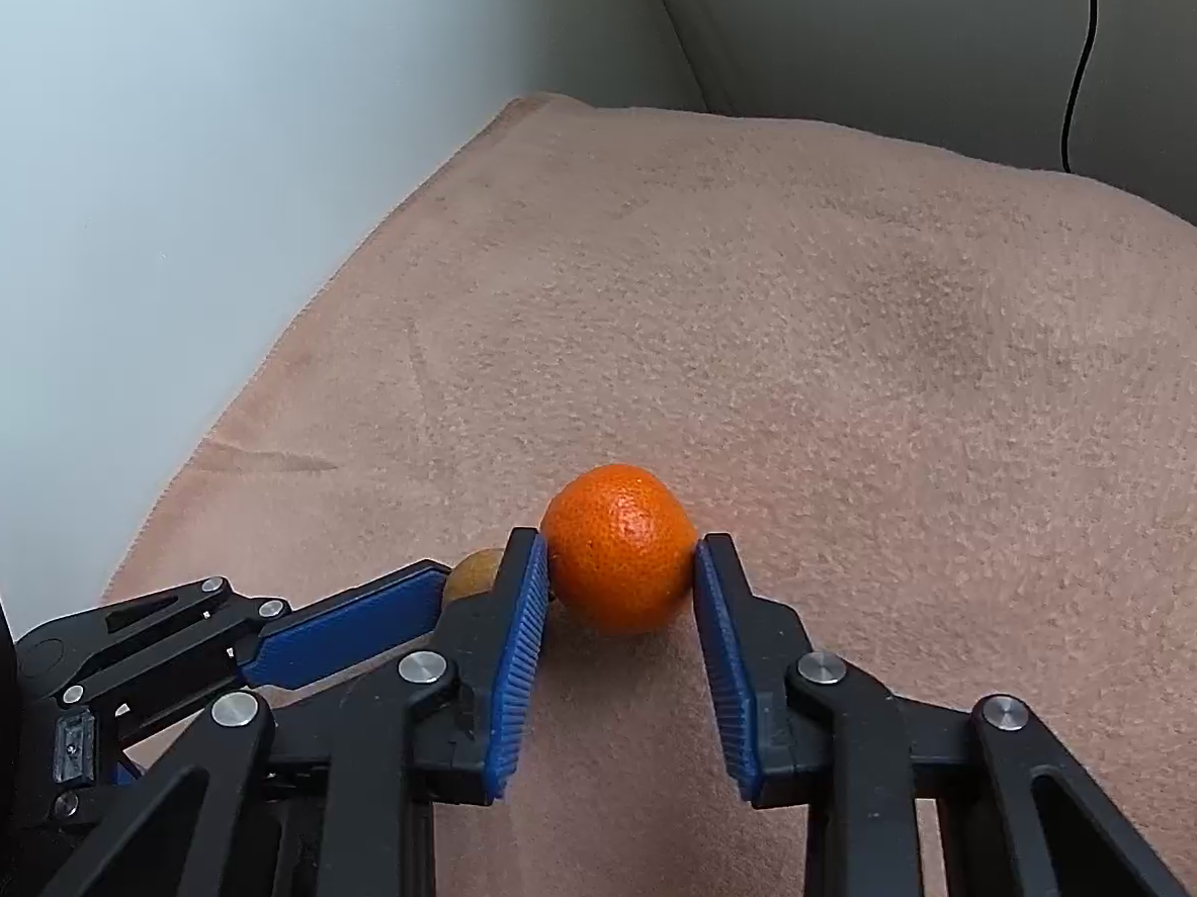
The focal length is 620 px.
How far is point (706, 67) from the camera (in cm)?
39.3
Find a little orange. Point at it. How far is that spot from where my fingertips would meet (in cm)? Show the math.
Where the fingertips would meet: at (618, 564), depth ≈ 12.9 cm
Little orange: at (617, 531), depth ≈ 11.6 cm
Forward = object depth - fingertip depth = 11.6 - 12.9 = -1.3 cm
Right of the fingertips ≈ 0.0 cm
Down from the fingertips ≈ -1.0 cm
Straight-line distance = √(forward² + right² + down²) = √((-1.3)² + 0.0² + (-1.0)²) = 1.6 cm
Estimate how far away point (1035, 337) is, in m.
0.129
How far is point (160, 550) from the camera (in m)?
0.225
